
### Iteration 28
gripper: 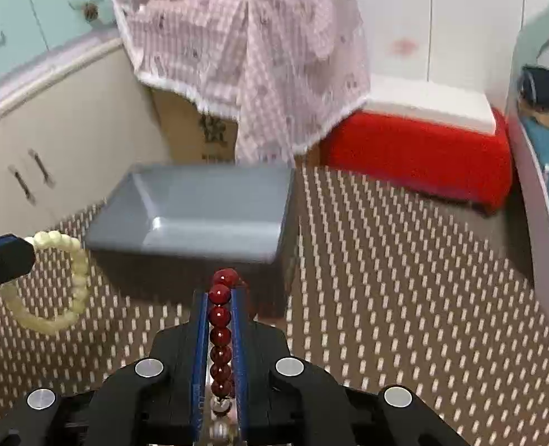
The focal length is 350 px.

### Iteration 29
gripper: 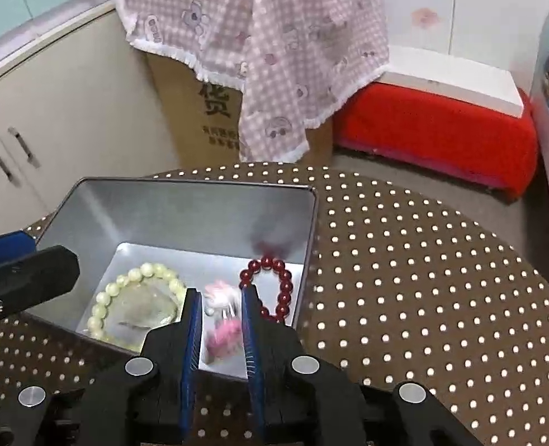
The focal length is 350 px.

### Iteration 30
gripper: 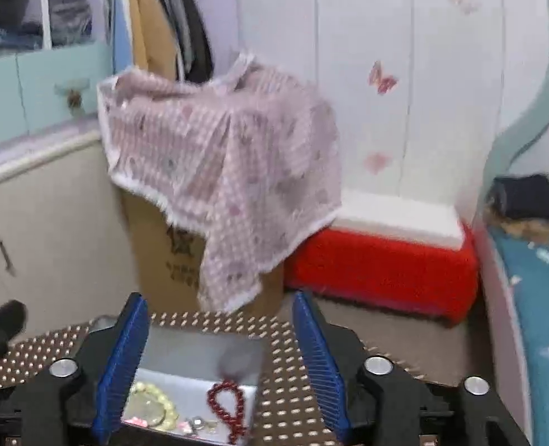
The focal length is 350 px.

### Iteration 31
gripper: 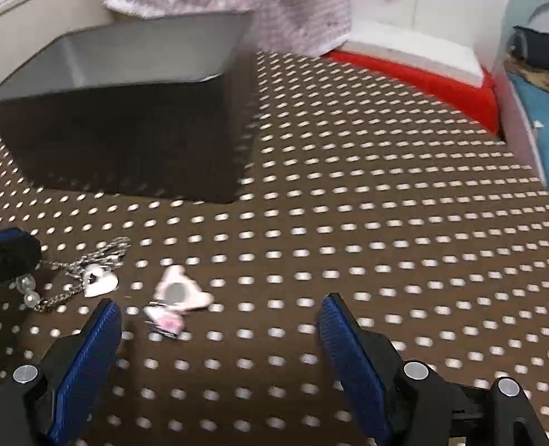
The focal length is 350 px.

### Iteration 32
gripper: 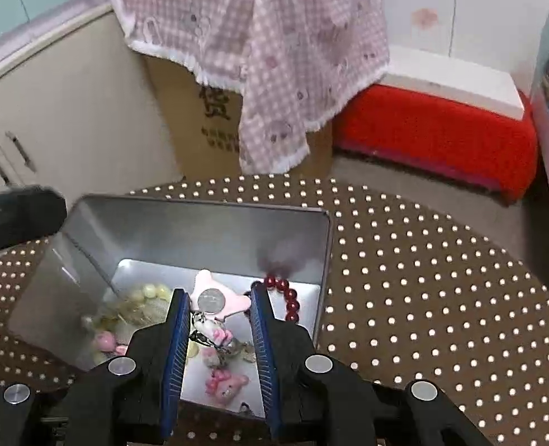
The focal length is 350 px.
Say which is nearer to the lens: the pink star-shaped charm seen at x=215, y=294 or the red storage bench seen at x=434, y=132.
the pink star-shaped charm

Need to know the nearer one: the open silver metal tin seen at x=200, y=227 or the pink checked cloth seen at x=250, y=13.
the open silver metal tin

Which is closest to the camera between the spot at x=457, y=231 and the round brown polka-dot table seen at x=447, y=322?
the round brown polka-dot table seen at x=447, y=322

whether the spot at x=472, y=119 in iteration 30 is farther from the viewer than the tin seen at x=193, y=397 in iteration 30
yes

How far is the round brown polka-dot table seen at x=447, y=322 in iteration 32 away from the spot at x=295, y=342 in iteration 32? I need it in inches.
~5.3 inches

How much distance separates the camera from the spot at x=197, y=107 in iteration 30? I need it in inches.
~33.3 inches

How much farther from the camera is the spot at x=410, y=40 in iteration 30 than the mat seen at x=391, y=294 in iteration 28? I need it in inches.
37.0 inches

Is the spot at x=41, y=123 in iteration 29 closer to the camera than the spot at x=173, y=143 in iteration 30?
yes

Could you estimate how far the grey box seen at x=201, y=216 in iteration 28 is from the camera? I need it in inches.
~12.5 inches

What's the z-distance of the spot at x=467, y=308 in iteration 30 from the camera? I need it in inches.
~47.5 inches

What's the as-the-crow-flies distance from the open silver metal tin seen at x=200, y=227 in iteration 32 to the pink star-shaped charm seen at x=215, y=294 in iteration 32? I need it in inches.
~2.5 inches

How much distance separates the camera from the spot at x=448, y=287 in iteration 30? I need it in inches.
~47.2 inches

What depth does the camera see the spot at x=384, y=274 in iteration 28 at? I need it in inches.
~10.5 inches

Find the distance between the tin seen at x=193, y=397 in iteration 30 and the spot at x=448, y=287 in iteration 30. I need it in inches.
~47.1 inches

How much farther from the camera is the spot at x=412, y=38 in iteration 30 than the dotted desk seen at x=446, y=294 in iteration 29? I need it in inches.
39.2 inches

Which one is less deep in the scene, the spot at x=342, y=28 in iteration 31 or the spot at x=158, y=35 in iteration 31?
the spot at x=158, y=35 in iteration 31

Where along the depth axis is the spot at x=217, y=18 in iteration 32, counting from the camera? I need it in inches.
~25.3 inches

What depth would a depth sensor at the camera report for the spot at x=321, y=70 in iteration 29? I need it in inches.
~33.5 inches

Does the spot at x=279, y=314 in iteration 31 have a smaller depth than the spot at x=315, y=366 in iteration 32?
no

